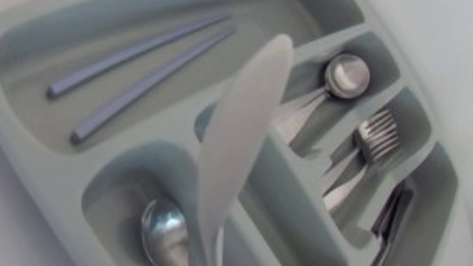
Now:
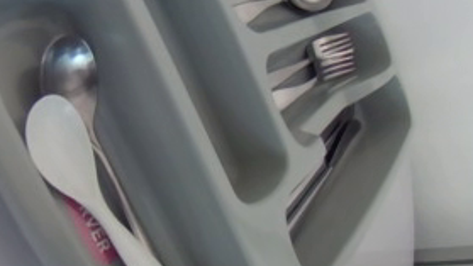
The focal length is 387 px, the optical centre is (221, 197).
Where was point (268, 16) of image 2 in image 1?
[315, 117]
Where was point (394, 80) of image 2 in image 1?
[437, 147]
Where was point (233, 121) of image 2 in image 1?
[299, 238]
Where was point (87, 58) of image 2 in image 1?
[177, 220]
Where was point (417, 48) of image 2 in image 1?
[457, 92]
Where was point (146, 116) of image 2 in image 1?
[231, 256]
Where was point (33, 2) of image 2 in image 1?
[122, 173]
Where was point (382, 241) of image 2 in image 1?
out of view
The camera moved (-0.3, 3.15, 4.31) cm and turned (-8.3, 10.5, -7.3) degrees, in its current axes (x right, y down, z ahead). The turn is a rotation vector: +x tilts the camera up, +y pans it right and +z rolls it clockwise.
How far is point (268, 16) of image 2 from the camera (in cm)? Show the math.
Same point in image 1: (315, 117)
Lens distortion: too large to triangulate
Estimated depth ≈ 26.9 cm
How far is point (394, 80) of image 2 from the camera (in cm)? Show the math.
Same point in image 1: (437, 147)
Lens distortion: too large to triangulate
Estimated depth ≈ 33.7 cm
